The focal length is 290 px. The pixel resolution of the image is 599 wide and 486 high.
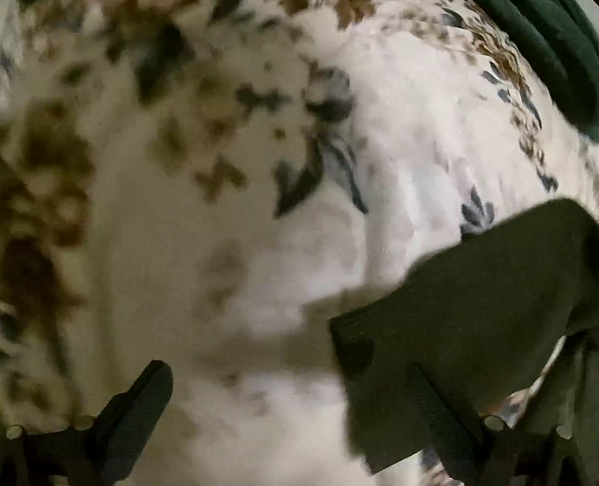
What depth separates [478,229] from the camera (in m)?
0.165

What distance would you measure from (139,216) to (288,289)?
8.4cm

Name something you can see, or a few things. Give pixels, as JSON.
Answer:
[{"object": "bedspread", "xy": [237, 266]}, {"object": "dark green blanket", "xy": [567, 44]}]

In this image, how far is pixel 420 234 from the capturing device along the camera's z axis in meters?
0.151

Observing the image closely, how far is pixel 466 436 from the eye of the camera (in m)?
0.056

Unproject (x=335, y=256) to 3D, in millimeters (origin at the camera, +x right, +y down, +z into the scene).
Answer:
(18, 7, 141)

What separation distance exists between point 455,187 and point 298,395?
0.500 ft

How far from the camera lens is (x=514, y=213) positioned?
0.175 m

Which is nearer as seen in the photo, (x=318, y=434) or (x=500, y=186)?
(x=318, y=434)

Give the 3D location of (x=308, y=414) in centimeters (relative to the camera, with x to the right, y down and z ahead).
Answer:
(0.5, 8.4, 12.4)

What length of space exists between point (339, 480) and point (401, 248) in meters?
0.134

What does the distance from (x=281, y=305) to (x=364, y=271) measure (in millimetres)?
45

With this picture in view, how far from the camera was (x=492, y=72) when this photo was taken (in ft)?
0.709

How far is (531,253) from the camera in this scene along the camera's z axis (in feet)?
0.556

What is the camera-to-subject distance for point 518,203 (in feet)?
0.586

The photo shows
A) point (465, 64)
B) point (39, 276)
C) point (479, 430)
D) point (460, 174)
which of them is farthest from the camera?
point (465, 64)

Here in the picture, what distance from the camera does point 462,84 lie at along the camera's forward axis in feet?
0.625

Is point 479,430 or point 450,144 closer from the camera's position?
point 479,430
